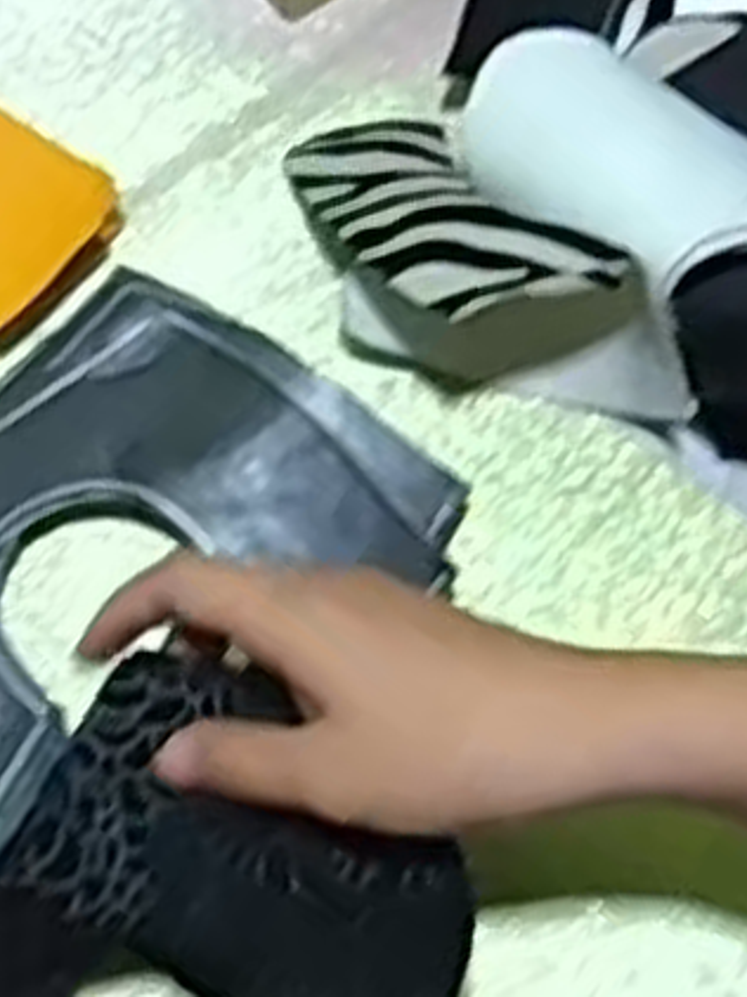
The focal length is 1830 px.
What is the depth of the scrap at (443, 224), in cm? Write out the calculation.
Opposite edges: (285, 155), (635, 276)
Physical size ≈ 11.2 cm
Apparent size = √((635 - 285)² + (276 - 155)²) = 370 px
Distance from the camera = focal length × physical size / apparent size = 1830 × 11.2 / 370 = 55.4 cm
